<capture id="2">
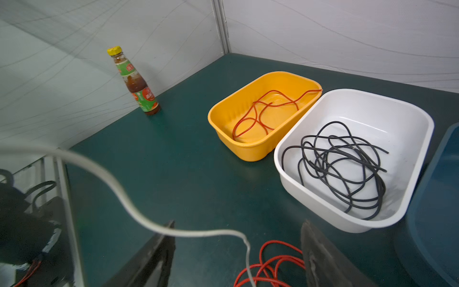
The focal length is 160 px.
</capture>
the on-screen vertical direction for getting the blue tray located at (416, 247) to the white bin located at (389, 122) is up
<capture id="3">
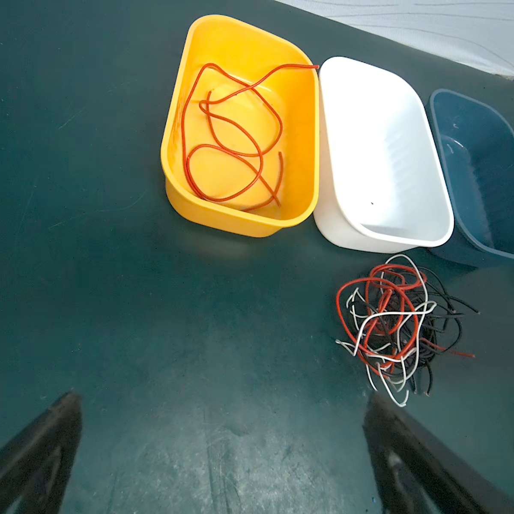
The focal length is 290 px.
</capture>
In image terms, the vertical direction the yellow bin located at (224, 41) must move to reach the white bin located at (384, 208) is down.
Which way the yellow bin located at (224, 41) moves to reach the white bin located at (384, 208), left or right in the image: right.
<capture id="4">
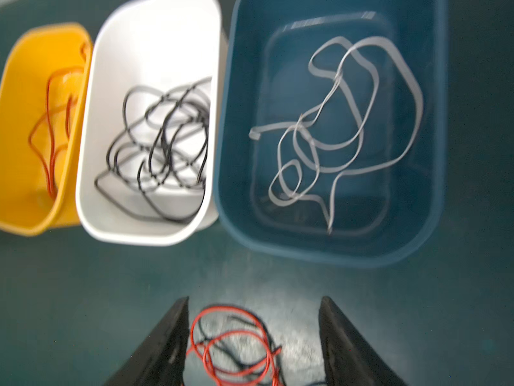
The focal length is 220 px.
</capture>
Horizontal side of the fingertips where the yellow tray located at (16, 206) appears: left
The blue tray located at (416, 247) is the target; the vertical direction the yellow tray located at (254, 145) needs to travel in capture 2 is down.
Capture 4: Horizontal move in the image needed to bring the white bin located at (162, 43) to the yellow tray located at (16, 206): left.
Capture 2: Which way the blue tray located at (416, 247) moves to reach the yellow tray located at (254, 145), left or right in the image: left.
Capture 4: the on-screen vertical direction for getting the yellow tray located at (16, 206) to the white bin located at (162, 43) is up
